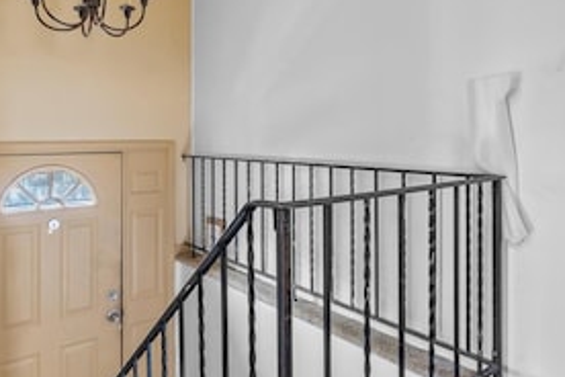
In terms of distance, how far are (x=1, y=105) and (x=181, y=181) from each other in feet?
4.66

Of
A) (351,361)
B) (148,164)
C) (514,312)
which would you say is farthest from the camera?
(148,164)

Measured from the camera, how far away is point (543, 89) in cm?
190

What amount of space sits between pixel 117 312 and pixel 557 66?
3.28m

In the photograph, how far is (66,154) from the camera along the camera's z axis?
350 cm

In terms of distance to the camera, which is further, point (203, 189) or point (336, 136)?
point (203, 189)

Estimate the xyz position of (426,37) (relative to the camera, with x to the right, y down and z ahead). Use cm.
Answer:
(68, -72, 227)

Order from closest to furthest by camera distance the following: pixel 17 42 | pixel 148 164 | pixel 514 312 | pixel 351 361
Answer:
pixel 514 312 → pixel 351 361 → pixel 17 42 → pixel 148 164

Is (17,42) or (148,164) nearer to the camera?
(17,42)

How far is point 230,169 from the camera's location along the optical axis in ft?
12.0

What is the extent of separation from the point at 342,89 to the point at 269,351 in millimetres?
1650

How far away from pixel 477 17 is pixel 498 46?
16 cm

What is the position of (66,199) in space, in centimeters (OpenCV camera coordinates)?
(-154, 5, 355)

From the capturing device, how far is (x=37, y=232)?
344cm

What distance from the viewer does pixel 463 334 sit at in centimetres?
226

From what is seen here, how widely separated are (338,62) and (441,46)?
662 mm

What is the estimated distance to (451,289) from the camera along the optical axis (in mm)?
2294

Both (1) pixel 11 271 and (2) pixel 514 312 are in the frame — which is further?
(1) pixel 11 271

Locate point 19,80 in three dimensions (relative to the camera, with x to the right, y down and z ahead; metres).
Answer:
(-1.76, -0.74, 3.25)

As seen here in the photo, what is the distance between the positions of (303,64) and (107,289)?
2.19m

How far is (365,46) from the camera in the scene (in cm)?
257

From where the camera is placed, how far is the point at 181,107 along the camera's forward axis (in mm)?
4025

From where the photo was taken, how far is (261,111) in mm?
3363
